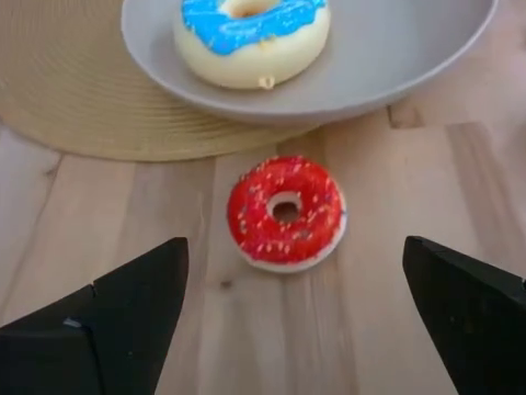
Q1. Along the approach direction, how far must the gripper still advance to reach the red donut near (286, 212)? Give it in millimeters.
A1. Approximately 46 mm.

